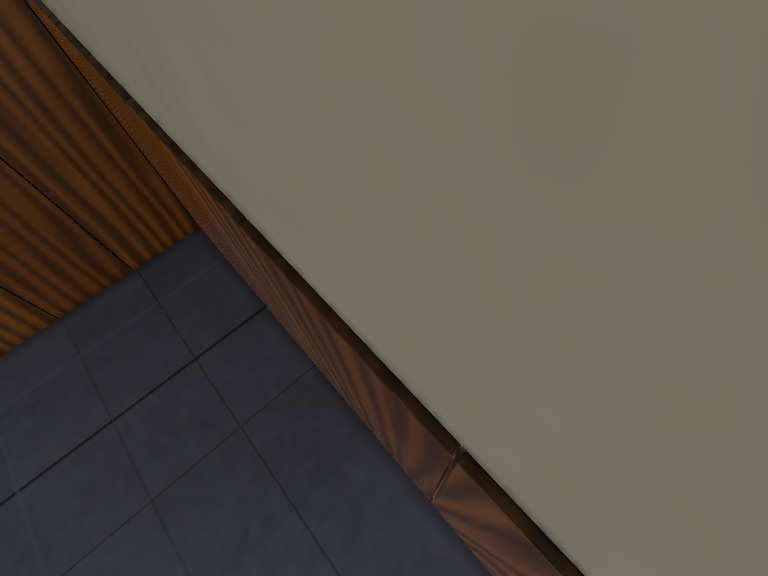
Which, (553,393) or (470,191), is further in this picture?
(553,393)

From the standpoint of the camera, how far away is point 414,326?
188 mm

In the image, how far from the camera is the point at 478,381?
16.7 cm

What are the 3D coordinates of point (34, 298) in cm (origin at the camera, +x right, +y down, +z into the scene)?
(-121.7, 3.7, 137.2)

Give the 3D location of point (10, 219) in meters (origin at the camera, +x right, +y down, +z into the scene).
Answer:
(-1.116, -0.205, 1.177)

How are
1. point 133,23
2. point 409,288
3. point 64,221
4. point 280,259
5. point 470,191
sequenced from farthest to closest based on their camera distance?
point 64,221
point 280,259
point 133,23
point 409,288
point 470,191

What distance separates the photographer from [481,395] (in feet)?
0.58

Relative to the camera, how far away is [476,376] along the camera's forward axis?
165 millimetres

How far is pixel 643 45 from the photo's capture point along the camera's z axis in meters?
0.05

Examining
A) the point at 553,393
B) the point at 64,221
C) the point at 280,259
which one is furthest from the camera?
the point at 64,221

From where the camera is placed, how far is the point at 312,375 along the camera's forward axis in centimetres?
128.8

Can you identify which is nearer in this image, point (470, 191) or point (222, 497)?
point (470, 191)

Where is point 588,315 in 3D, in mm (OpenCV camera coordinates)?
(43, 6, 84)

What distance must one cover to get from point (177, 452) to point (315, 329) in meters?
1.02

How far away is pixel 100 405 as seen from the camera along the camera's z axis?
4.258 feet

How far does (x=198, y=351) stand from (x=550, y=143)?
4.872 ft

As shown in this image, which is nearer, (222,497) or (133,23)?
(133,23)

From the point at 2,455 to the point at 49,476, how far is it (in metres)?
0.20

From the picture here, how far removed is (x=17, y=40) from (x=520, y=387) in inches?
54.94

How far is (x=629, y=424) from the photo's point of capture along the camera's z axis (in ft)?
0.32

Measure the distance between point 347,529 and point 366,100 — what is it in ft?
3.92

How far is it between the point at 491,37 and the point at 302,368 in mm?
1312

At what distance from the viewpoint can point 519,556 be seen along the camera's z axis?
0.33 metres
